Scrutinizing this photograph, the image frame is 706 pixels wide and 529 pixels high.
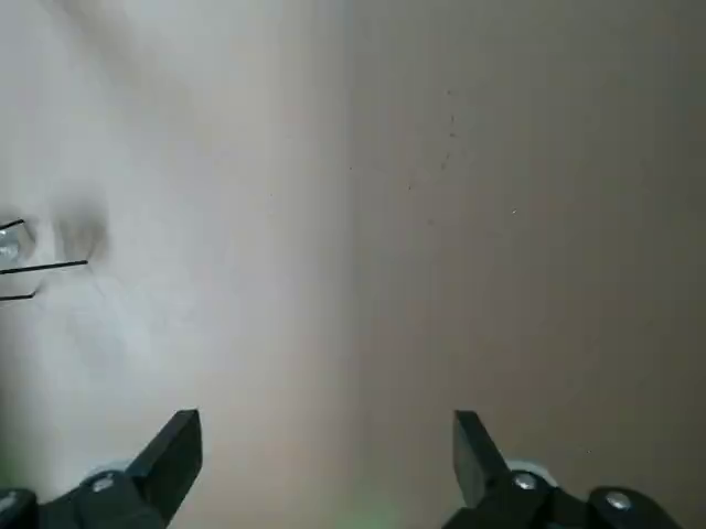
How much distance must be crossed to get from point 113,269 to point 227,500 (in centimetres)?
40.9

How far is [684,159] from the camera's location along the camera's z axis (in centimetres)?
55.3

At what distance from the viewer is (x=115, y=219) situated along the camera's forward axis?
61.8 centimetres

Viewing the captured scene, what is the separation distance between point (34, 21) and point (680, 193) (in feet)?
2.94

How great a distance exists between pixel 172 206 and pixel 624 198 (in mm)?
623

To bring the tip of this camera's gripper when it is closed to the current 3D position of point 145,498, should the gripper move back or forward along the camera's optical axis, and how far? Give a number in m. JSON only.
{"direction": "back", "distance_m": 0.054}

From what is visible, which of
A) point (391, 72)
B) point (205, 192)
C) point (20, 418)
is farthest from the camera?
point (20, 418)

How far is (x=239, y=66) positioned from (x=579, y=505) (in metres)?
0.61

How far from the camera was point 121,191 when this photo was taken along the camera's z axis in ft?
2.00

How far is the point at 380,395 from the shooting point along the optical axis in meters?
0.64

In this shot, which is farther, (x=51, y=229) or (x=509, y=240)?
(x=51, y=229)

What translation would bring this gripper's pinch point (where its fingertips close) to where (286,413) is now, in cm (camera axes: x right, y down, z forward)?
(-9.6, 17.1, 49.6)

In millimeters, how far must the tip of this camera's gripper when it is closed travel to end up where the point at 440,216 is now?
466

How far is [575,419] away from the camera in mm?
622

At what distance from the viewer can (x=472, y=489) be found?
11.6cm

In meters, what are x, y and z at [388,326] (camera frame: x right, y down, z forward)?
(0.050, 0.087, 0.618)

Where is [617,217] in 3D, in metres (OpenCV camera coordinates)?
(0.354, -0.066, 0.572)

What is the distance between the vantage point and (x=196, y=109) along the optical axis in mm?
585

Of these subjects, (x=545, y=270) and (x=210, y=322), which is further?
(x=210, y=322)

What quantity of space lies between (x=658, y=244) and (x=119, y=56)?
776 millimetres

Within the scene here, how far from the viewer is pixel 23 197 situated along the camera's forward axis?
621 millimetres

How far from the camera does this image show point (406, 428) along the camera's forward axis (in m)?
0.64

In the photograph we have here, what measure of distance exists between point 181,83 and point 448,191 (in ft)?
1.29

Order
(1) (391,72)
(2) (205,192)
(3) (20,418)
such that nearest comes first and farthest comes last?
(1) (391,72)
(2) (205,192)
(3) (20,418)

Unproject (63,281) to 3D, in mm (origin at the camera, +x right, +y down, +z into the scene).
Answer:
(-439, 23, 639)

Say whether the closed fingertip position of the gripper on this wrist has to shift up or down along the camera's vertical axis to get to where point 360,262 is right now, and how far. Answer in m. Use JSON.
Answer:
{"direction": "up", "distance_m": 0.060}

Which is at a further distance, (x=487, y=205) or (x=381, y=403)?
(x=381, y=403)
